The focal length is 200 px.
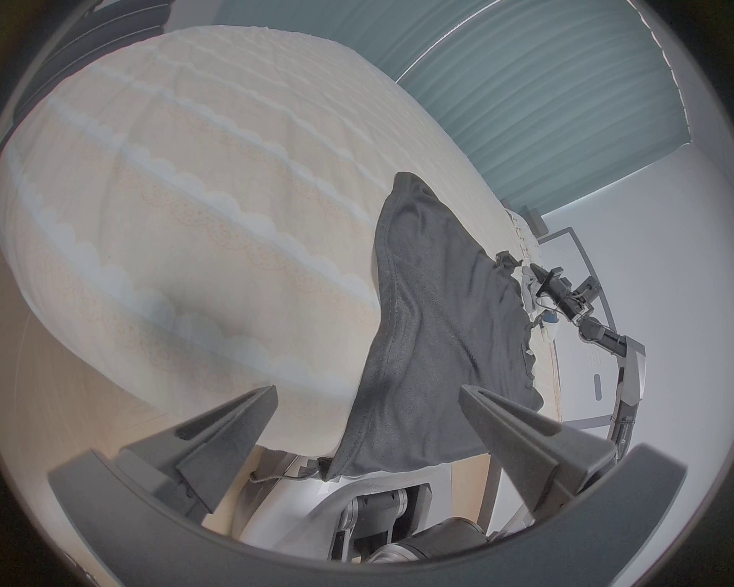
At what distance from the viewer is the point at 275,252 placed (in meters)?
0.125

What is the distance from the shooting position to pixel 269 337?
0.108 metres

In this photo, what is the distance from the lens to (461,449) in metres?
0.195

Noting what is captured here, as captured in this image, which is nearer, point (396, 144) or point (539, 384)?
point (396, 144)

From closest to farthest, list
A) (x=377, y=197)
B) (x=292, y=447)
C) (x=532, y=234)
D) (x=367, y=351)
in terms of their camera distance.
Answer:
1. (x=292, y=447)
2. (x=367, y=351)
3. (x=377, y=197)
4. (x=532, y=234)

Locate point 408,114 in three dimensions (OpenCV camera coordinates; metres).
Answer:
(0.138, -0.589, 0.506)

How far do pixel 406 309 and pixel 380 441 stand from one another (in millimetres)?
112

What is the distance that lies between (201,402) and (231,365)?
0.028 metres

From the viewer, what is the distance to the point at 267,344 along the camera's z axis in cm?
10.7

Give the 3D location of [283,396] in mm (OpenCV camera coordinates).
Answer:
(-48, 60, 105)

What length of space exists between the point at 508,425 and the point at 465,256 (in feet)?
0.969

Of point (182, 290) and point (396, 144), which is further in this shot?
point (396, 144)

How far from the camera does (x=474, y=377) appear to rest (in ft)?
0.735

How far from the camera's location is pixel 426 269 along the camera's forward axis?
0.735 feet

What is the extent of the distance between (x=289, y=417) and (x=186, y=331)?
76 mm

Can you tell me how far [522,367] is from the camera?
390 mm

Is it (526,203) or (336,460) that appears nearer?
(336,460)

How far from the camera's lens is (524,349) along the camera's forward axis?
1.457 ft

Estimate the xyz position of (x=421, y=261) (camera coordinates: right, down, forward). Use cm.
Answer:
(6.4, -3.8, 22.4)

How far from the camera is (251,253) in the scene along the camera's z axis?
0.374ft

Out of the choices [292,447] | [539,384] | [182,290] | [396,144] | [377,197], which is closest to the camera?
[182,290]

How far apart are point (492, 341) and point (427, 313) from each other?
0.181 meters

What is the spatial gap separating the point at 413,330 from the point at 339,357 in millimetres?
70
